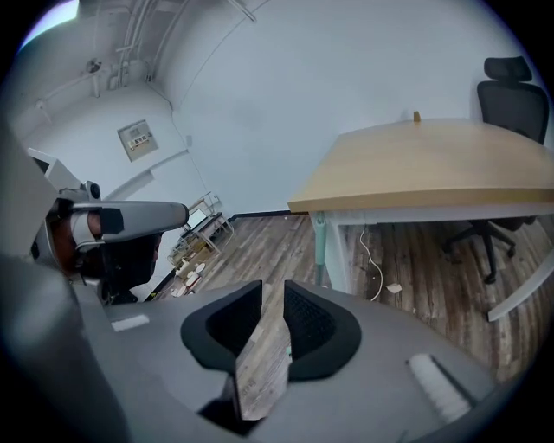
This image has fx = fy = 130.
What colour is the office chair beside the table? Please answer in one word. Black
Tell me how far into the scene the point at <348, 220> sits, measured from the camera. In metres, please. No need to be exact. Approx. 0.2 metres
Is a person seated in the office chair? No, the office chair is unoccupied.
does the spot at pixel <319, 250> exceed 0.36 metres in distance from the camera No
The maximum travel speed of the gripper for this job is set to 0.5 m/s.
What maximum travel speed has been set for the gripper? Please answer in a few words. 0.5 m/s
Say the depth of the point at <236, 242>. In metres, please. No need to be exact. Approx. 1.7 metres
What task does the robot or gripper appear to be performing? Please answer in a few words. No clear task; gripper holds nothing
Looking at this photo, what's the depth of the point at <309, 134>, in metres? No need to be exact. Approx. 1.0 metres
